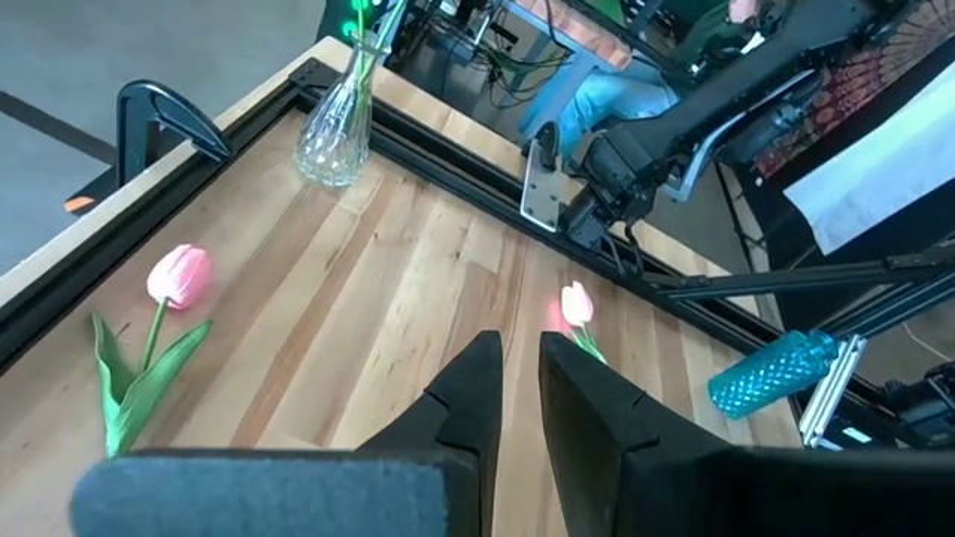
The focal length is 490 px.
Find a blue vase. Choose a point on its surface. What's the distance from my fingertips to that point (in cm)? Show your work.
Where the fingertips would meet: at (525, 357), depth ≈ 11.0 cm
Blue vase: at (787, 366), depth ≈ 50.9 cm
Ahead = object depth - fingertip depth = 50.9 - 11.0 = 39.9 cm
Right of the fingertips ≈ 31.5 cm
Down from the fingertips ≈ 8.0 cm
Distance = sqrt(ahead^2 + right^2 + down^2) = sqrt(39.9^2 + 31.5^2 + 8.0^2) = 51.5 cm
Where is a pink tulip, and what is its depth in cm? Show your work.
Pixel: (181, 275)
Opposite edges: (165, 299), (199, 248)
Span in the image = sqrt((199 - 165)^2 + (299 - 248)^2) = 61 px
True span ≈ 4.2 cm
Depth = focal length * true span / span in the image = 490 * 4.2 / 61 = 33.7 cm
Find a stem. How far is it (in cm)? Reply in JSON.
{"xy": [160, 311], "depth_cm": 31.7}
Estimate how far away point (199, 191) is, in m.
0.405
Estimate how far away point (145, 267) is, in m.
0.344
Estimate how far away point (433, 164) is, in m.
0.562
